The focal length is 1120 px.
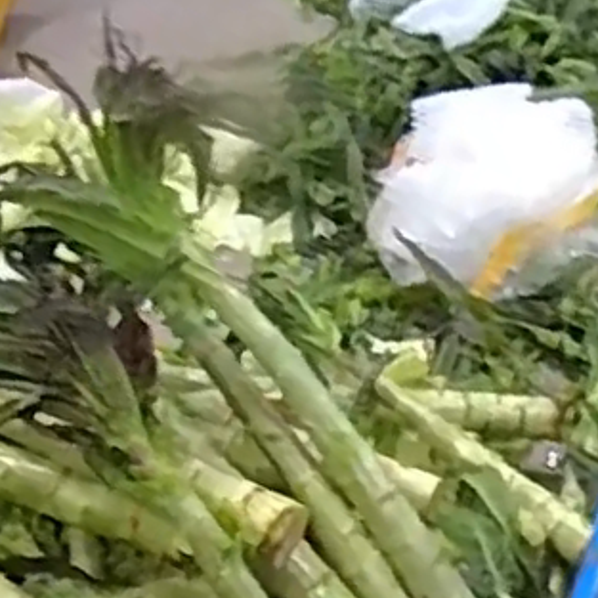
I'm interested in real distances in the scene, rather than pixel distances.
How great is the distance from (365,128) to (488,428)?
76.7 centimetres

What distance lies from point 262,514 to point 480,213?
2.705 ft

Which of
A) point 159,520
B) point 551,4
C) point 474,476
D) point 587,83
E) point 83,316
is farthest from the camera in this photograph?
point 551,4

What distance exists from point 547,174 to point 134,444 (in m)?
0.938

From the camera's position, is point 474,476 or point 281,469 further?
point 474,476

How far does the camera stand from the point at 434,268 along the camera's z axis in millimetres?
1521

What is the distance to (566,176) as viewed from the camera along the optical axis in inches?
61.35

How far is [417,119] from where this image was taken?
1.732 meters

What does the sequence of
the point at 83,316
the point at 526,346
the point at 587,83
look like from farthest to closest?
the point at 587,83 > the point at 526,346 > the point at 83,316

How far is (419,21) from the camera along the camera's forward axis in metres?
1.939

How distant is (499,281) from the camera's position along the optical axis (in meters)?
1.545

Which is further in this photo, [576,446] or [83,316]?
[576,446]

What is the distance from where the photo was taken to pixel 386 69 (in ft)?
6.300

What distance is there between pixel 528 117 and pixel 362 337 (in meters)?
0.531

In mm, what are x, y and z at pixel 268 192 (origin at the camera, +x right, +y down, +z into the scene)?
(-54, -190, 2034)

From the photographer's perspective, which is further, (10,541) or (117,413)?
(10,541)

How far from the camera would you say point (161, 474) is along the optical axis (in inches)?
31.14

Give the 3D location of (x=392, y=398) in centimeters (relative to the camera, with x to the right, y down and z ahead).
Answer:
(10.0, 10.6, 119.1)

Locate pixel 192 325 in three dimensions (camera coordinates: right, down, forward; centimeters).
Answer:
(-9.3, 2.4, 98.4)

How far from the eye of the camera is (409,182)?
5.272 feet

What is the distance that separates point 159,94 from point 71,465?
30.8 cm

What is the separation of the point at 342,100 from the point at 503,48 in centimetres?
28.7

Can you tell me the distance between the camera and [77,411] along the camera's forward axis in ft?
2.666
